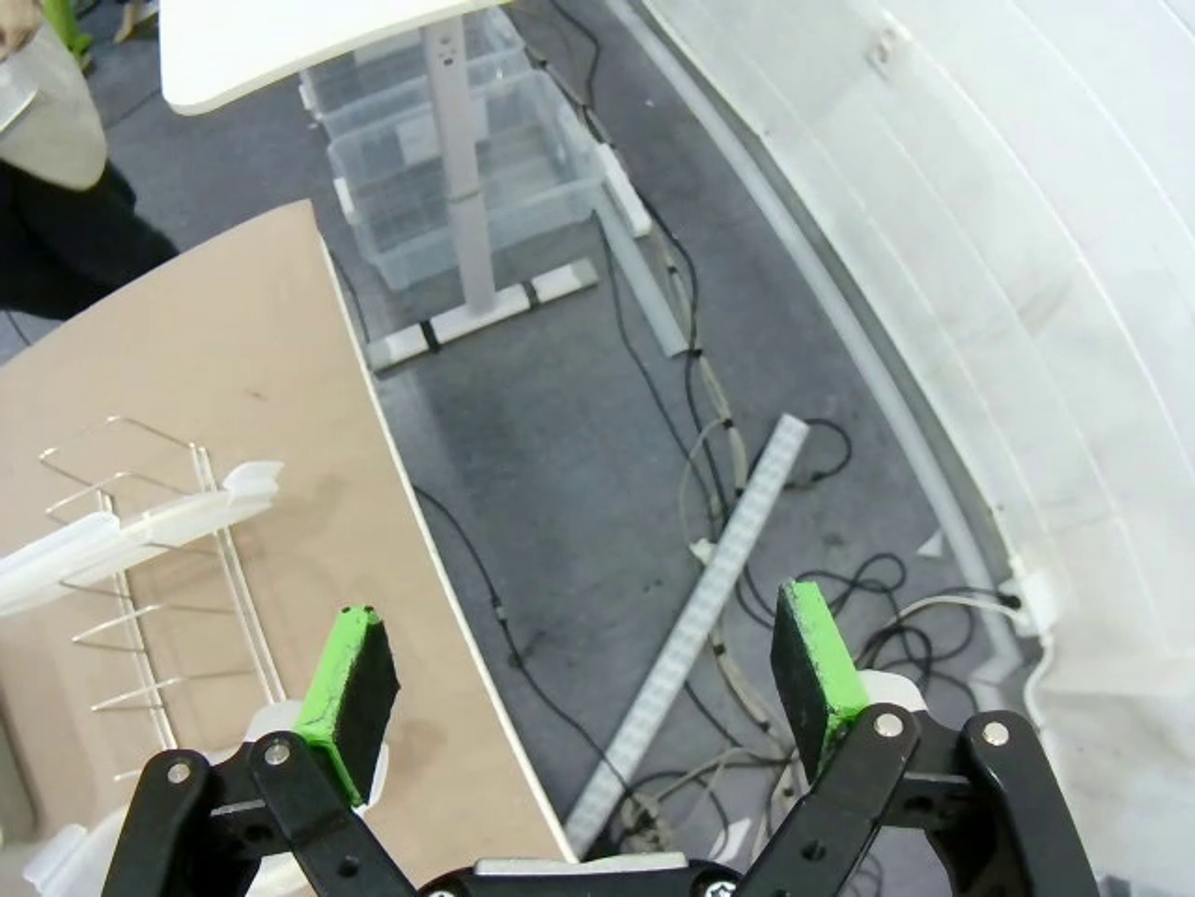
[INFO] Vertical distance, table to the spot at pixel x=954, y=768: 30.9 cm
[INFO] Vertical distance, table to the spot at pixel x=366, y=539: 0.0 cm
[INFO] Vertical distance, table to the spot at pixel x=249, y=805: 30.4 cm
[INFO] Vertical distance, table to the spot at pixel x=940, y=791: 30.9 cm
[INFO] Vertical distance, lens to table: 39.8 cm
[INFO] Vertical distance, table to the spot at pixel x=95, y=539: 16.0 cm
